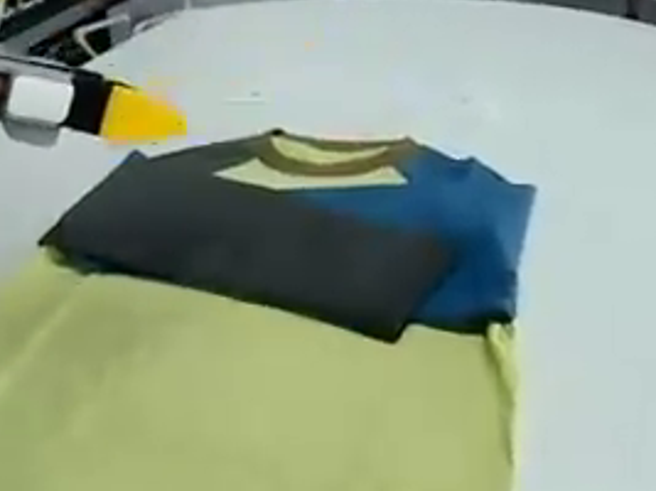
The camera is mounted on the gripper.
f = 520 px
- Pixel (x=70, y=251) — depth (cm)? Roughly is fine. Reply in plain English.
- I'd say 36 cm.
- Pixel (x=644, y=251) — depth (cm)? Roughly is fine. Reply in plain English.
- I'd say 31 cm.
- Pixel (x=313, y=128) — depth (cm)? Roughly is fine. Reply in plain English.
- I'd say 48 cm.
